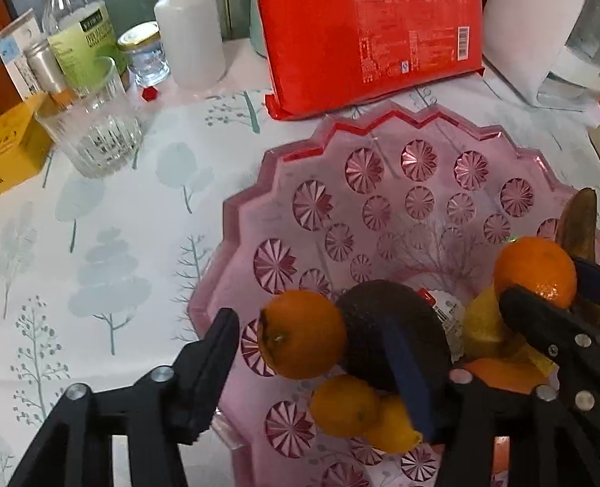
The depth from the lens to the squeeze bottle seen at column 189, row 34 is 0.232 metres.
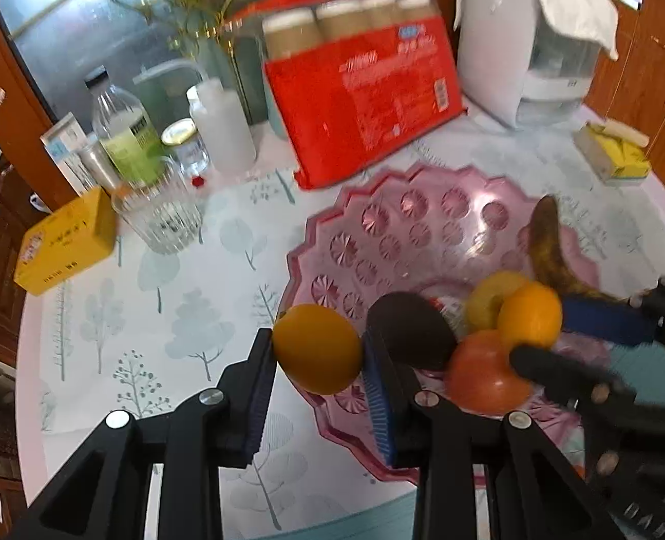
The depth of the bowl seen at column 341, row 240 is 0.269 metres.
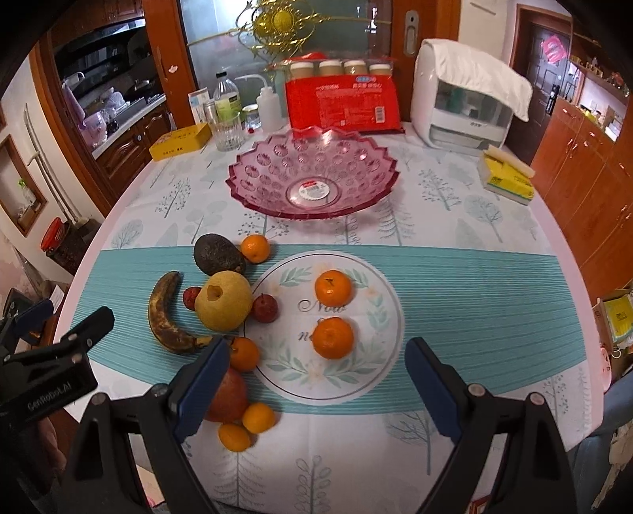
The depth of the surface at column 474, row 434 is 0.050 metres.
